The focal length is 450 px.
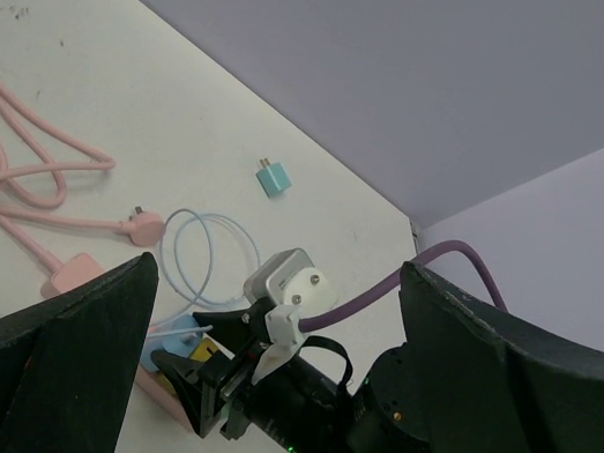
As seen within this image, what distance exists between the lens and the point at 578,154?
3.012 feet

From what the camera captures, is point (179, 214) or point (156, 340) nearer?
point (156, 340)

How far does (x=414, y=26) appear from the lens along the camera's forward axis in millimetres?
678

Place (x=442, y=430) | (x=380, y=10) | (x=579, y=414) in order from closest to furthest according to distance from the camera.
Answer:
(x=579, y=414)
(x=442, y=430)
(x=380, y=10)

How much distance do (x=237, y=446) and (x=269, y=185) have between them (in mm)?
359

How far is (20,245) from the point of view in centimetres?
38.4

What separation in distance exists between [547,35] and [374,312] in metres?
0.523

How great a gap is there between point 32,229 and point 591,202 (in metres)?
0.946

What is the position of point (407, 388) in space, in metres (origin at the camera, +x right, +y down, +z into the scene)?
(0.057, 0.089, 0.249)

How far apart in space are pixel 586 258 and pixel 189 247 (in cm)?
74.1

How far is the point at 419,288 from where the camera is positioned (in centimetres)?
12.6

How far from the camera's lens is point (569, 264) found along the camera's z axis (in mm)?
869

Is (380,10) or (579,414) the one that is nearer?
(579,414)

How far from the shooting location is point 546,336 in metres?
0.087

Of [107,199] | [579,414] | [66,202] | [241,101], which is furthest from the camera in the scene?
[241,101]

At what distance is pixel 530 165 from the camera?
946 mm

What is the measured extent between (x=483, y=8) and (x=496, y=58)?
3.84 inches

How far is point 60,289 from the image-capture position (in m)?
0.371

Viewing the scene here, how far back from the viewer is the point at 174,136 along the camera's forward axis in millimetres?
584

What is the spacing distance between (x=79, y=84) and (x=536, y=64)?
2.258 ft

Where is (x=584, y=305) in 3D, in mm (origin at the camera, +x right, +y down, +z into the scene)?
(513, 143, 824)

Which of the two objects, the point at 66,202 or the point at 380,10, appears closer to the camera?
the point at 66,202

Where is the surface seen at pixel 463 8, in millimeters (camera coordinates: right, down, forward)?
(238, -320, 656)
